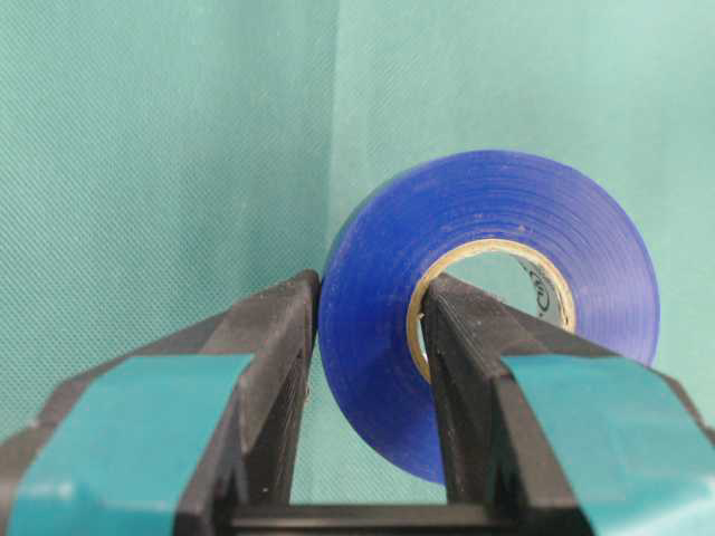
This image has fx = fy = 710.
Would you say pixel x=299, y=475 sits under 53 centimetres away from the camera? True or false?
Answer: True
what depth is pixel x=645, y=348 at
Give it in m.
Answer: 0.144
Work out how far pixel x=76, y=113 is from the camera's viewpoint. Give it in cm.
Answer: 21.4
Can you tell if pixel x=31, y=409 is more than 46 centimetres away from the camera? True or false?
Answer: False
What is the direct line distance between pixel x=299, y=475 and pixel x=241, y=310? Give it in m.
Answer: 0.113
